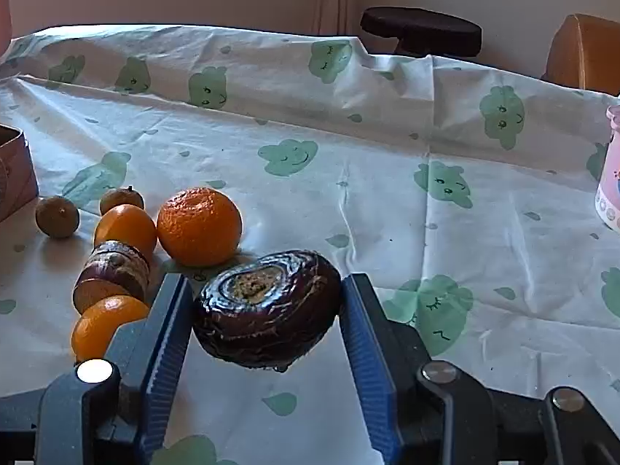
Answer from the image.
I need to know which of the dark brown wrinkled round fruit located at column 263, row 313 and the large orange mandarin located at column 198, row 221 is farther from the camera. the large orange mandarin
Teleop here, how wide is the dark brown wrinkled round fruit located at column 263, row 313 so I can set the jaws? approximately 3.8cm
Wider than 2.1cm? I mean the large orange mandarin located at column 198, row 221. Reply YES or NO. YES
